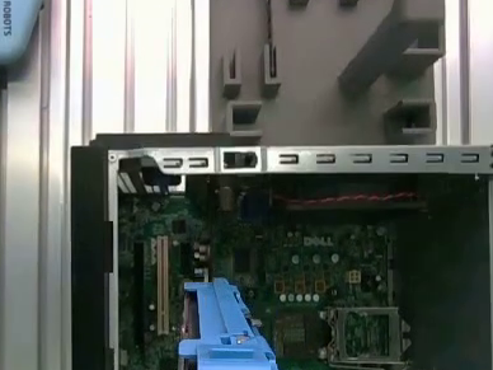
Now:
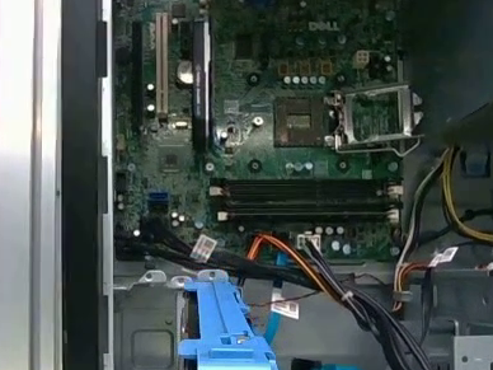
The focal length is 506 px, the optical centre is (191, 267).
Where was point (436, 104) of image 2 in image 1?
[423, 343]
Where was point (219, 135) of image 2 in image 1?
hidden
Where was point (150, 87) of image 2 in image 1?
[151, 305]
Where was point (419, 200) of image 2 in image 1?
out of view
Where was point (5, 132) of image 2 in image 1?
[11, 336]
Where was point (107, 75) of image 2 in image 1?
out of view
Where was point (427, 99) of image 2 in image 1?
[415, 329]
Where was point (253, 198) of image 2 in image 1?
out of view
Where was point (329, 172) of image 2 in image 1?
out of view
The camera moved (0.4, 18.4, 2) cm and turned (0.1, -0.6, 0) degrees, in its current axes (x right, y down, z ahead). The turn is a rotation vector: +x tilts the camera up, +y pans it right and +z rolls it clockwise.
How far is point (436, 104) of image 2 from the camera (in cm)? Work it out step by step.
In image 1: (423, 343)
Lens distortion: small
Corrected for the turn = (423, 343) rotated by (-0.1, 0.6, 0) degrees = (430, 344)
Shift in y = 344 − 104 = 240 px
Pixels from centre = 344 − 267 = 77 px
Depth = (focal length × move down − pixels from centre × move ahead) ÷ shift = (506 × 18.4 − 77 × 2) ÷ 240 = (9310.4 − 154) ÷ 240 = 9156.4 ÷ 240 = 38.2 cm
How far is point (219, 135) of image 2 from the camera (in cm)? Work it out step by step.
In image 1: hidden, so can't triangulate
Depth ≈ 42.6 cm
